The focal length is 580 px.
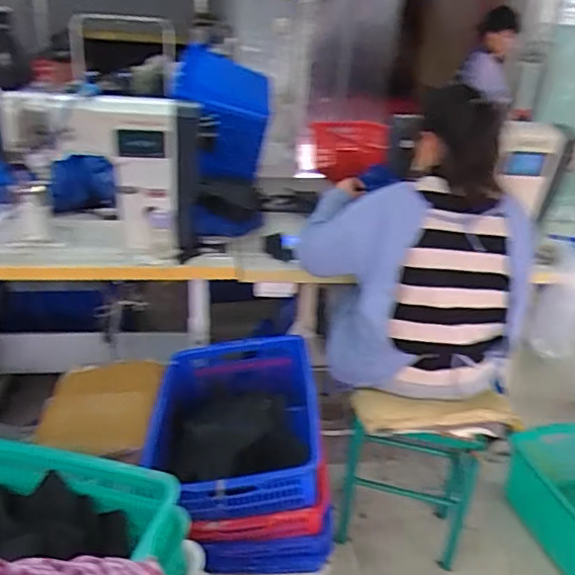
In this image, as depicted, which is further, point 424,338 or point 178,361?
point 178,361

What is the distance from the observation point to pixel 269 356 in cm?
175.3

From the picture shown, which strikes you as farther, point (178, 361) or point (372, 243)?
point (178, 361)

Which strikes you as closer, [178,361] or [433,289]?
[433,289]

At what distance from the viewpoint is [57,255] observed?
1727 millimetres

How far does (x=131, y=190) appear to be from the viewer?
1.686 meters

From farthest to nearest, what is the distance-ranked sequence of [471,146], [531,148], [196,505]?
[531,148] > [471,146] > [196,505]

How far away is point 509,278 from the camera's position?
146.6 centimetres

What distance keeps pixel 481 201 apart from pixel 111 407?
3.520 feet

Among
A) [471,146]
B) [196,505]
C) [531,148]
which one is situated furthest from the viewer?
[531,148]

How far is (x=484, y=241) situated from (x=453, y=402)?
439 millimetres

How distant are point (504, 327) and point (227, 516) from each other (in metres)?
0.842

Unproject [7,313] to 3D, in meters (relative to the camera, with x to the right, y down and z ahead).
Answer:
(-1.038, 0.096, 2.154)

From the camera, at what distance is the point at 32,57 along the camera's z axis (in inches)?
95.58

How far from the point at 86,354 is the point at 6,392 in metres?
0.340

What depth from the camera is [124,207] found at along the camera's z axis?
76.03 inches

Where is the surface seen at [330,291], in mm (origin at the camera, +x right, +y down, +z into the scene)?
(138, 11, 1858)

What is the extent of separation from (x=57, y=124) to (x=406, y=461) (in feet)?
5.282

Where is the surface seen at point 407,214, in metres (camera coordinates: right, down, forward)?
(0.291, -0.178, 1.411)

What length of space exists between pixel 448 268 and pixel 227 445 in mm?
711

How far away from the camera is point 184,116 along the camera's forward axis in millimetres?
1634

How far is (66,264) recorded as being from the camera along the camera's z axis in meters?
1.692

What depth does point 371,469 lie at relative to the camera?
2141 mm
